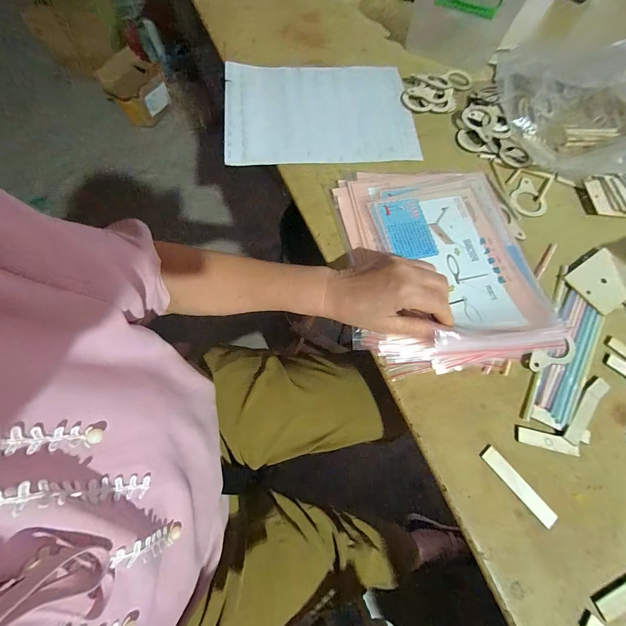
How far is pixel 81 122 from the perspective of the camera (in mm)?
1339

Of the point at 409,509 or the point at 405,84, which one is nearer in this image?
the point at 405,84

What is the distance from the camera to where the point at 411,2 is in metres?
0.544

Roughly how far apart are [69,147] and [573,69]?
71.73 inches

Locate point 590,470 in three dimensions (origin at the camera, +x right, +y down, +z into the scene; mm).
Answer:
(273, 155, 293)

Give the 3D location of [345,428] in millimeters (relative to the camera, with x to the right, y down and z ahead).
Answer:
(43, 154, 396)

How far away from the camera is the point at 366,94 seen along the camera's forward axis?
0.462 meters

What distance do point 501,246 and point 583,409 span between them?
0.667 ft

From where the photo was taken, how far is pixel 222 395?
1.324 ft

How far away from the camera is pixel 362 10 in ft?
1.774

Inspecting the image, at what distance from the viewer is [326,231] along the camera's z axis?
37.9 cm

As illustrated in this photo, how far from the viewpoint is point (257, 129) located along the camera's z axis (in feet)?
1.425

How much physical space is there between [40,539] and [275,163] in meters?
0.433

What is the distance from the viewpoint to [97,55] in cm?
128.0

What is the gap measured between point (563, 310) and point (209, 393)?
43.5cm

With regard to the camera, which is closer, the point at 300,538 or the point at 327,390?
the point at 327,390

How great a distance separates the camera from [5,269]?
0.567 ft

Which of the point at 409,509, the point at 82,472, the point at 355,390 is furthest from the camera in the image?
the point at 409,509

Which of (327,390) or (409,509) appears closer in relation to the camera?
(327,390)

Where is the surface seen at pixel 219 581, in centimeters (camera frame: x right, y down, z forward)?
(-12.2, 34.8, 38.5)

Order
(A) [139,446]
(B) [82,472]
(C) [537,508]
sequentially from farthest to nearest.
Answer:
(C) [537,508] > (A) [139,446] > (B) [82,472]

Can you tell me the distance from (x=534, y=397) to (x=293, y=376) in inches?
10.90

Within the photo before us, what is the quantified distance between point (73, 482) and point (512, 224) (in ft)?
1.696
